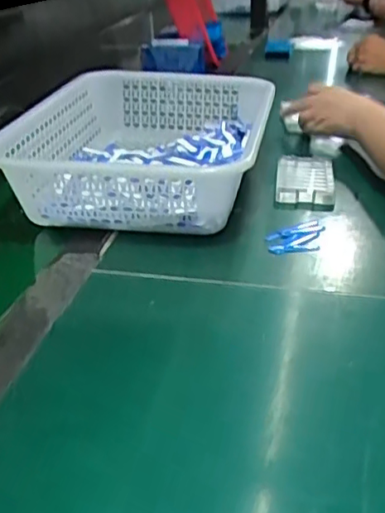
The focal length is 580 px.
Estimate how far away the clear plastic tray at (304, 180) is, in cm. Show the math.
Endpoints: (275, 183), (334, 183)
Physical size ≈ 7.2 cm
Size in the image = 334 - 275 = 59 px
Depth = focal length × physical size / size in the image = 580 × 7.2 / 59 = 70.8 cm
